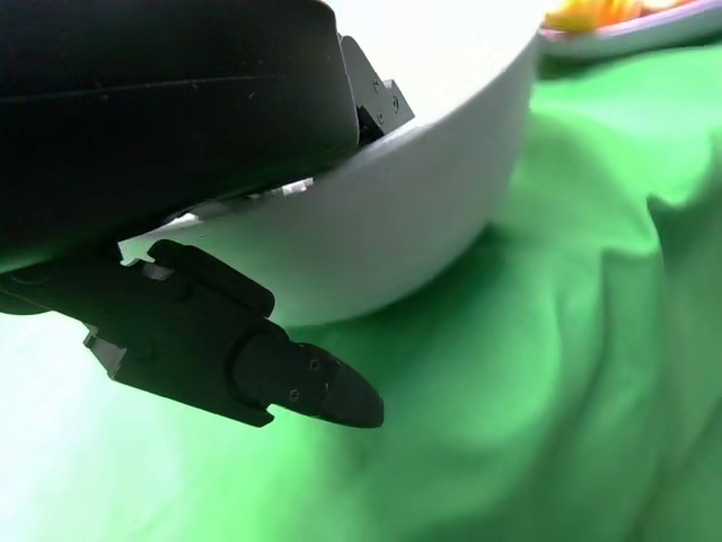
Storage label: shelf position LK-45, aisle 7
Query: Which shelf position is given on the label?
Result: LK-45
Query: For the spot at x=132, y=403 and the spot at x=229, y=384, which is farther from the camera?
Result: The spot at x=132, y=403 is deeper.
Query: i need the depth for the point at pixel x=417, y=202
Roughly is fine.
Result: Approximately 131 millimeters.
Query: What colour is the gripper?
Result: The gripper is black.
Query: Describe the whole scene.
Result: A black mechanical gripper comes in from the left, with its fingers on either side of the rim of a white, rounded object that looks like a bowl. Wrinkled green fabric covers the surface below, washed out by bright light at the lower left. In the top right corner, something orange and yellow is partly visible and blurry, on or in a pale-edged object.
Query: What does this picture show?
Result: It shows a close-up of a black robotic gripper at the edge of a large, smooth, white curved object resting on green fabric.
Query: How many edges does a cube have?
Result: A cube has twelve edges.
